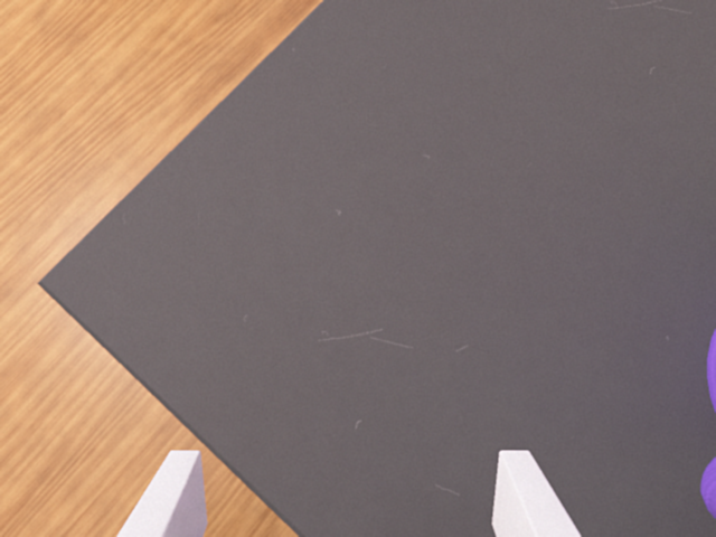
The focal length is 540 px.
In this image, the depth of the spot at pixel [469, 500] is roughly 16.5 cm.
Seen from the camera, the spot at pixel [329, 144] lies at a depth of 19.3 cm.
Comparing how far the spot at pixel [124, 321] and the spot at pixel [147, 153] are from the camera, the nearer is the spot at pixel [124, 321].
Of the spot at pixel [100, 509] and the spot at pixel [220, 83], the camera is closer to the spot at pixel [100, 509].
